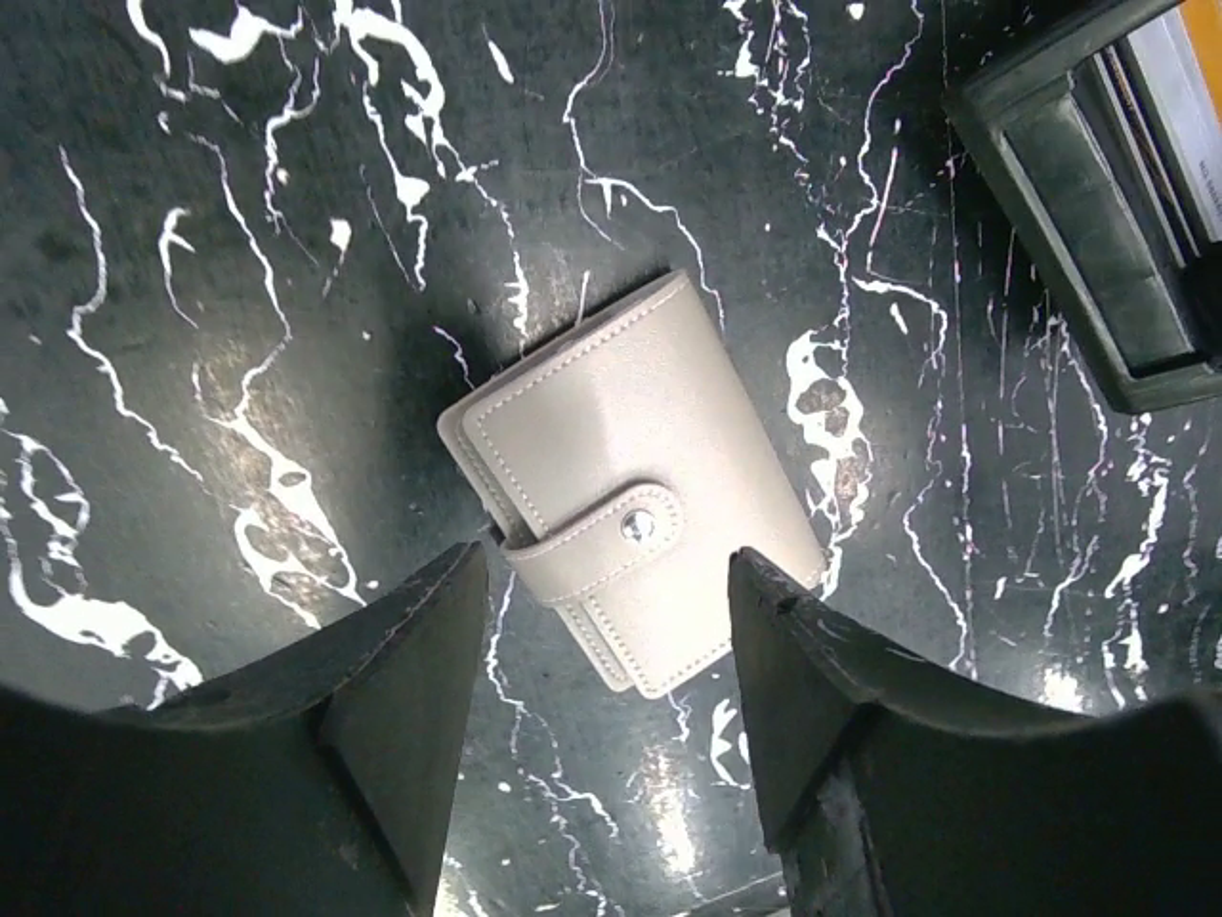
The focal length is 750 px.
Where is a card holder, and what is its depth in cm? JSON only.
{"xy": [617, 457], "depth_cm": 20.3}
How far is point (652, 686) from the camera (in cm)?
22.6
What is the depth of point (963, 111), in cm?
19.5
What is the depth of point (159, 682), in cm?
20.5
